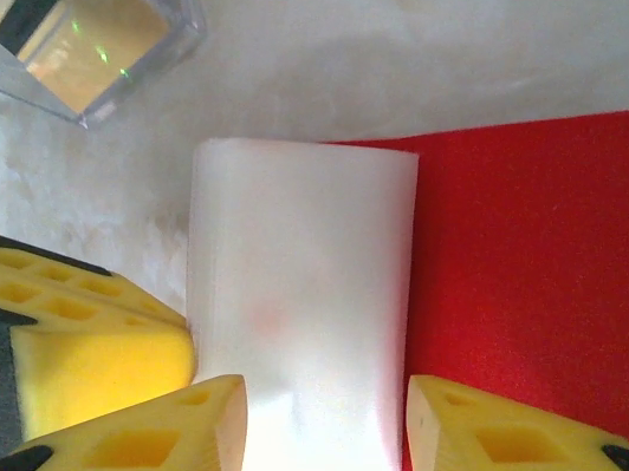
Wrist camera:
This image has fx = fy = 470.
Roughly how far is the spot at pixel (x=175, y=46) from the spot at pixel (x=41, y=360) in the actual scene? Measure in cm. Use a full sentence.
In the real scene, the spot at pixel (x=175, y=46) and the spot at pixel (x=41, y=360) are separated by 15.1 cm, point to point.

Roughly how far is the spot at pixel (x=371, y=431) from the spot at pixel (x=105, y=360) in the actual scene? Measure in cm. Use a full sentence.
In the real scene, the spot at pixel (x=371, y=431) and the spot at pixel (x=105, y=360) are separated by 6.7 cm, point to point.

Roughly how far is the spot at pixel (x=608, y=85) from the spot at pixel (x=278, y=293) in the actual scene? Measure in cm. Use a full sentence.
In the real scene, the spot at pixel (x=608, y=85) and the spot at pixel (x=278, y=293) are separated by 9.3 cm, point to point.

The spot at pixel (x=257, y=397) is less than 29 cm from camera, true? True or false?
True

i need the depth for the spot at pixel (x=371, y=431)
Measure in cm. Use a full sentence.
The distance from the camera to the spot at pixel (x=371, y=431) is 12.1 cm.

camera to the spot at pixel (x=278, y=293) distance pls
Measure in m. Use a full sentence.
Along the camera's viewing axis, the spot at pixel (x=278, y=293) is 0.114 m out.

